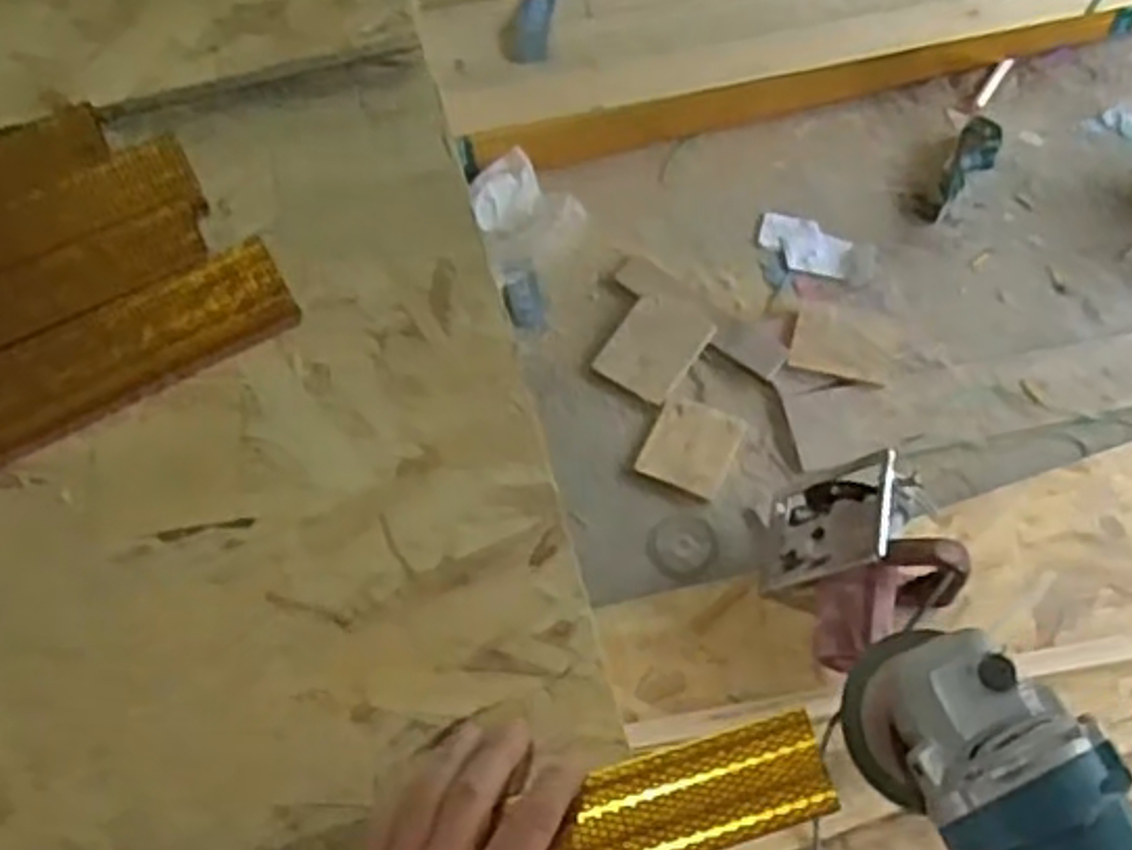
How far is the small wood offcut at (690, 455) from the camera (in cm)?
149.8
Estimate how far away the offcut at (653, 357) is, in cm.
155.9
